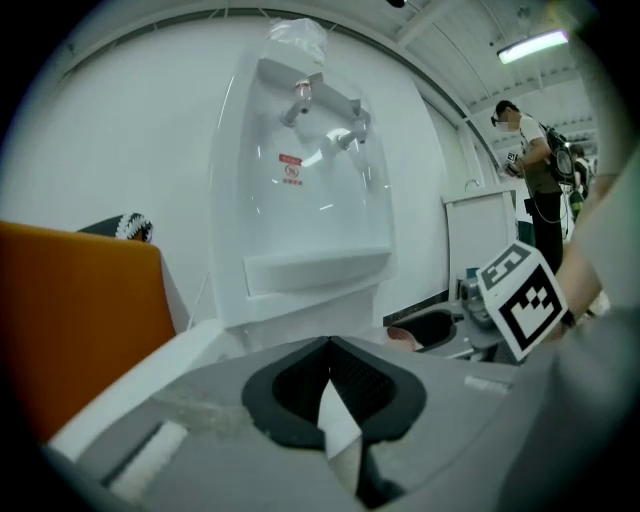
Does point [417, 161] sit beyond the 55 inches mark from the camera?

no

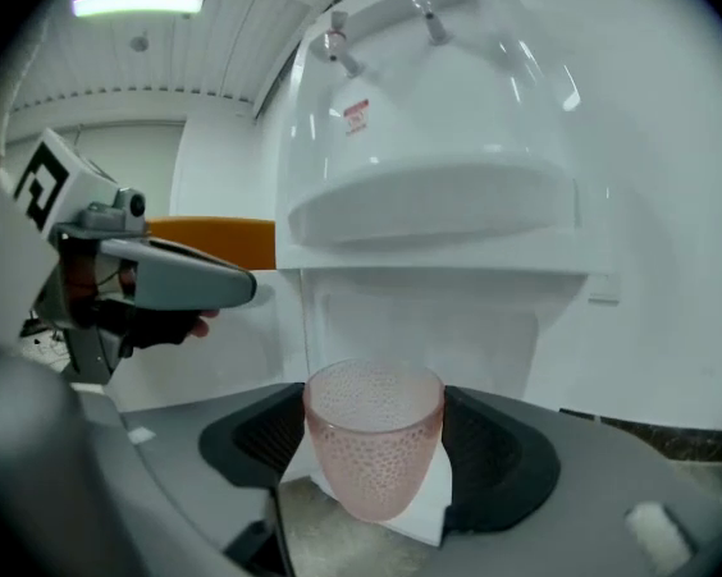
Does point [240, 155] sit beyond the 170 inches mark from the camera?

no

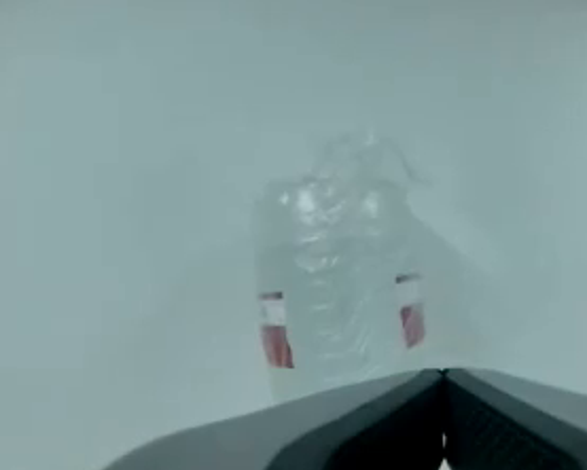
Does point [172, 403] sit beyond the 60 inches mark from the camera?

no

